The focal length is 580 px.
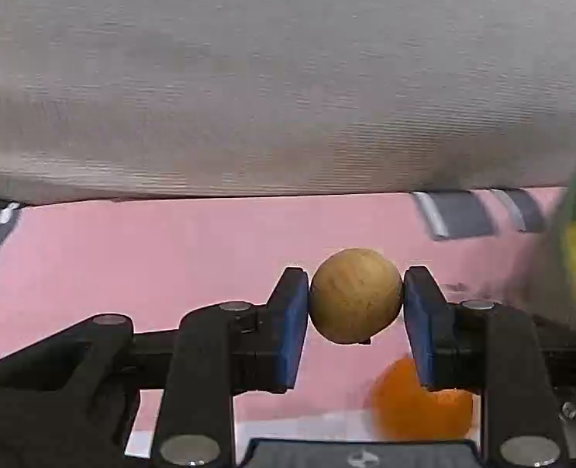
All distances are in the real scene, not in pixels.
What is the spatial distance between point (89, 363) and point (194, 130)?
239 mm

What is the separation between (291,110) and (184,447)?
0.864 ft

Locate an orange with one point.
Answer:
[422, 403]

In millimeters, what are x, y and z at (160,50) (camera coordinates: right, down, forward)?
(-65, -88, 275)

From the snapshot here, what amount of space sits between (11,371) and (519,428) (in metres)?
0.074

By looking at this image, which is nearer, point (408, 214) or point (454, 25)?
point (454, 25)

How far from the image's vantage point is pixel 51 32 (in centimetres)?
25.7

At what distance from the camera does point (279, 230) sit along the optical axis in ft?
1.040

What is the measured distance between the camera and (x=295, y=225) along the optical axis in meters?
0.321

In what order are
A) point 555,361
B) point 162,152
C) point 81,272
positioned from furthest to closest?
1. point 162,152
2. point 81,272
3. point 555,361

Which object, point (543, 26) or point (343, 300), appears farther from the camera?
point (543, 26)

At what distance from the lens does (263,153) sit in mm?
332

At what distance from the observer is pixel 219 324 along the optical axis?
10.4 centimetres

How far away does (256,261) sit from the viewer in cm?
30.4

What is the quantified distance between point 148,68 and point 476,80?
0.186 m

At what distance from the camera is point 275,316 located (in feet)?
0.377

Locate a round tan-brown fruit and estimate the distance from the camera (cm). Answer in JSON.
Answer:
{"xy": [357, 296], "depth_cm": 13.6}

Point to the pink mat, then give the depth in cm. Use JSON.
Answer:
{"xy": [127, 263], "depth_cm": 28.8}

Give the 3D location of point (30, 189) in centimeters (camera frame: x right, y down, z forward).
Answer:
(-14.2, -2.0, 30.1)

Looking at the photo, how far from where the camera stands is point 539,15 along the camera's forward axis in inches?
11.78
